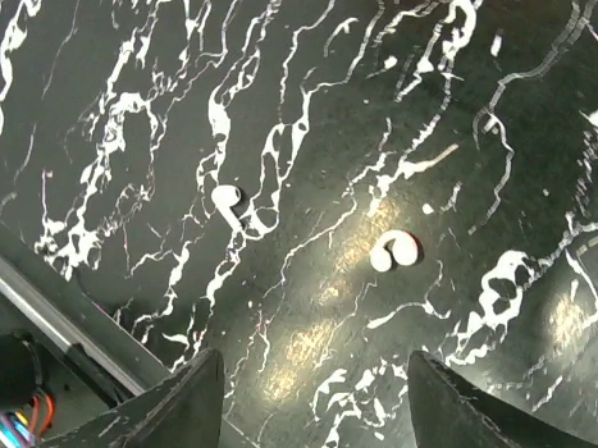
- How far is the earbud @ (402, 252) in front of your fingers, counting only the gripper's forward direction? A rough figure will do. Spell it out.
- one hundred twenty-five millimetres
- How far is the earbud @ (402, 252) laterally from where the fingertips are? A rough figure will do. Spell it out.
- right by fifty-two millimetres
